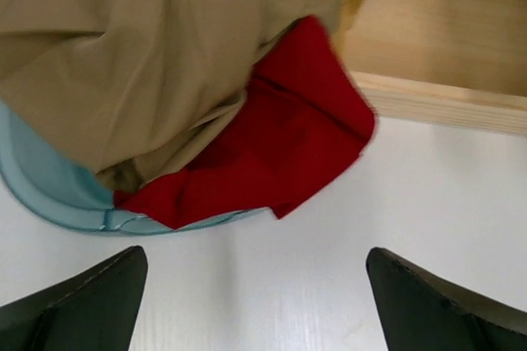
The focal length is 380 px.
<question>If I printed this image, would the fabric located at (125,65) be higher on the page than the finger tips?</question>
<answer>Yes.</answer>
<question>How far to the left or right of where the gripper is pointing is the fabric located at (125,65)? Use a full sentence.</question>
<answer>The lateral shift required before the jaws line up with the fabric located at (125,65) is 89 mm to the left.</answer>
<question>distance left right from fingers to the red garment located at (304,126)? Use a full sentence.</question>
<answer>Compared with the fingertips, the red garment sits off to the side by 31 mm to the right.</answer>
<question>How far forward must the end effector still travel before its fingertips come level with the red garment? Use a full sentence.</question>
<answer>The gripper's remaining advance to be level with the red garment is 160 mm.</answer>
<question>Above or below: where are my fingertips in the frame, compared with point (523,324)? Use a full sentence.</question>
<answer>The fingertips appear above point (523,324) in the frame.</answer>
